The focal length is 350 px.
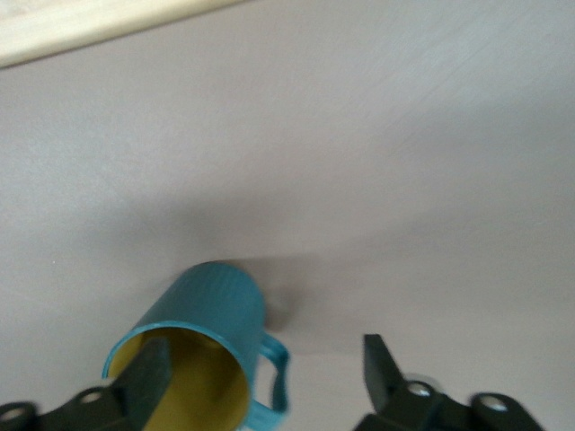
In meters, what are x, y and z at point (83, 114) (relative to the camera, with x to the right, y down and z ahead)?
(-0.145, -0.072, 0.241)

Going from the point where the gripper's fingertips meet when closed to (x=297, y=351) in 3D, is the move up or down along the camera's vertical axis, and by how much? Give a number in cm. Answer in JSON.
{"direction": "down", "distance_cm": 4.8}

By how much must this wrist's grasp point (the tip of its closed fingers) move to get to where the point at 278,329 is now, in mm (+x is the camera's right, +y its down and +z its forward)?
(2, 30, 111)

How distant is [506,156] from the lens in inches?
9.41

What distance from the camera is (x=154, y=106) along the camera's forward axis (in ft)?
0.778

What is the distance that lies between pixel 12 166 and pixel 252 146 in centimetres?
17.8

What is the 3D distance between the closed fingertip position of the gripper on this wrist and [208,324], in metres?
0.039

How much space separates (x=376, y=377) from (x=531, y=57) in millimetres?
228

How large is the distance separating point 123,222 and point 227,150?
9.7cm

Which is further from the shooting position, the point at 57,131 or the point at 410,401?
the point at 57,131

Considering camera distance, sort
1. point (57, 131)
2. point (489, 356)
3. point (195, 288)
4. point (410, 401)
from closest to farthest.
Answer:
1. point (410, 401)
2. point (195, 288)
3. point (57, 131)
4. point (489, 356)

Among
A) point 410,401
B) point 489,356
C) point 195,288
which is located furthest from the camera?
point 489,356

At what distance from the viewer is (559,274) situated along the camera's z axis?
0.256 meters

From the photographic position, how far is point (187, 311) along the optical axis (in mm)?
195

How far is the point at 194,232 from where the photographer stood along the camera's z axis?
10.14 inches

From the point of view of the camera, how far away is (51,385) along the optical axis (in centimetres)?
29.5

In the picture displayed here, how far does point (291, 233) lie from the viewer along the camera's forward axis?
25.4cm

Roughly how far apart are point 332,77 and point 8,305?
30.9cm

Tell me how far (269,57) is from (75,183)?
16.7 centimetres

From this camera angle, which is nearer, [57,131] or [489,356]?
[57,131]

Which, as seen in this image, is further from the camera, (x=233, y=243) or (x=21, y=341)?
(x=21, y=341)

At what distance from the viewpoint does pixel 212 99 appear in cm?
23.4

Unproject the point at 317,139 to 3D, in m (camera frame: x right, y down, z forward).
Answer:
(0.019, -0.053, 0.238)

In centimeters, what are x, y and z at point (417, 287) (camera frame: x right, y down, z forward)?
(9.6, 5.3, 26.1)

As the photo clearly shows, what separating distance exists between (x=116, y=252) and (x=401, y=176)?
219 mm

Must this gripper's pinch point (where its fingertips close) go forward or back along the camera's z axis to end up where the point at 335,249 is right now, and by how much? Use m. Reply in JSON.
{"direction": "forward", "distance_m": 0.092}

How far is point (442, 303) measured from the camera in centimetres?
26.4
